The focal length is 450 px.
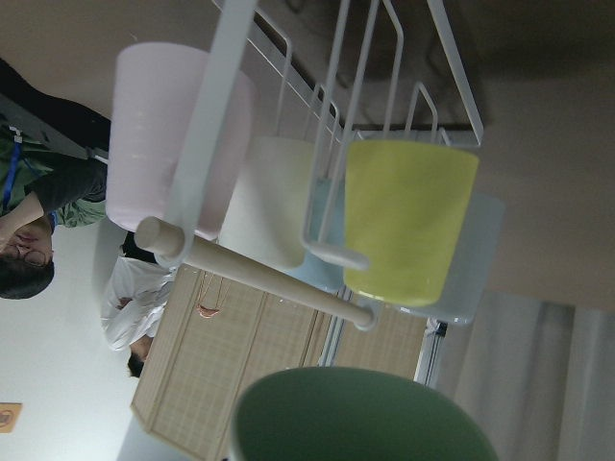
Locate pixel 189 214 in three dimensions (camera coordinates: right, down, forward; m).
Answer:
(-0.050, -0.008, 0.189)

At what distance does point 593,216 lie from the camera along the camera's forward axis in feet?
1.653

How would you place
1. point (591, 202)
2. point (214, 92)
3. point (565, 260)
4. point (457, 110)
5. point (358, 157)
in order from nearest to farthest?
point (214, 92) < point (358, 157) < point (457, 110) < point (591, 202) < point (565, 260)

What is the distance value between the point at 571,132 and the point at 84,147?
1.916ft

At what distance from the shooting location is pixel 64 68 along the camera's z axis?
45.5 centimetres

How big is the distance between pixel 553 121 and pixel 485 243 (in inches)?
4.99

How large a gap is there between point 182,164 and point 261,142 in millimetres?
96

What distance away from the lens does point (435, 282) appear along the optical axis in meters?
0.248

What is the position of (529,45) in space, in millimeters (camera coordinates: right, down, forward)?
(133, -112, 266)

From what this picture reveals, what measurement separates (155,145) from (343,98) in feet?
0.707

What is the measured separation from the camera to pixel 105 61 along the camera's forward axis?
42.1 centimetres

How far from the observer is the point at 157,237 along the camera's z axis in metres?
0.180

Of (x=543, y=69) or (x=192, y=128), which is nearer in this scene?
(x=192, y=128)

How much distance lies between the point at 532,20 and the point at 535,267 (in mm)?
656

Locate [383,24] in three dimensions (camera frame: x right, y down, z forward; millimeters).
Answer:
(48, -131, 280)

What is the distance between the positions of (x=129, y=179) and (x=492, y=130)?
295 millimetres

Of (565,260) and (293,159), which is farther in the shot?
(565,260)

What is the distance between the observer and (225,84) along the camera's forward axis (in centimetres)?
18.4

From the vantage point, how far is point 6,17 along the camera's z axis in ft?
1.248

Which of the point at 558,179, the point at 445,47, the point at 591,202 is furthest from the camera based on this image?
the point at 591,202

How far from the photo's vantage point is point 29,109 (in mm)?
538

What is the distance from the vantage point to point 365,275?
9.48 inches

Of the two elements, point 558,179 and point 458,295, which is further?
point 558,179
